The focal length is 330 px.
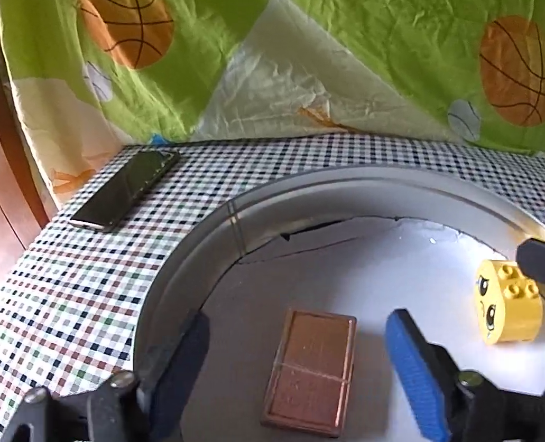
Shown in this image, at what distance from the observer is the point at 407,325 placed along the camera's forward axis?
0.09 meters

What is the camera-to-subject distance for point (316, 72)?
1.208 ft

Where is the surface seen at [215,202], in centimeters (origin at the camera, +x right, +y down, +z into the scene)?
(-5.9, -1.9, 32.9)

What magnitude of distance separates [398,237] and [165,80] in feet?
1.08

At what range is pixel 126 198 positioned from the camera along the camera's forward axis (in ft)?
1.12

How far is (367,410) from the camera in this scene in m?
0.15

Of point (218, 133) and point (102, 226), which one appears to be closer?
point (102, 226)

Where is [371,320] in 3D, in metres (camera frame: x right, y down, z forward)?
(0.065, 0.065, 0.198)

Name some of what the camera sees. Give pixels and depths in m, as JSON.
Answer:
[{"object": "dark phone", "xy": [126, 188], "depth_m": 0.357}, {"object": "copper-coloured bar", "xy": [311, 373], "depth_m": 0.156}, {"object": "yellow toy brick", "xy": [512, 304], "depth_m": 0.149}, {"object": "round metal pan", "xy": [179, 273], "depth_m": 0.187}, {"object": "checked tablecloth", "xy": [94, 283], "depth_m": 0.249}]

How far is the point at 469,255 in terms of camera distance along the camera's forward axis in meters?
0.22

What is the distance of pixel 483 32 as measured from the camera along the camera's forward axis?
0.28 meters

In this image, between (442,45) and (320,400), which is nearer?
(320,400)

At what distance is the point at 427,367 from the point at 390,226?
0.20 meters

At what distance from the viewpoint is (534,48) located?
26.5cm

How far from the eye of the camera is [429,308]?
0.649 feet

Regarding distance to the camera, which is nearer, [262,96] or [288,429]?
[288,429]

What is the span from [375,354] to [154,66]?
15.37 inches

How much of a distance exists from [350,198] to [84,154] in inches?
17.84
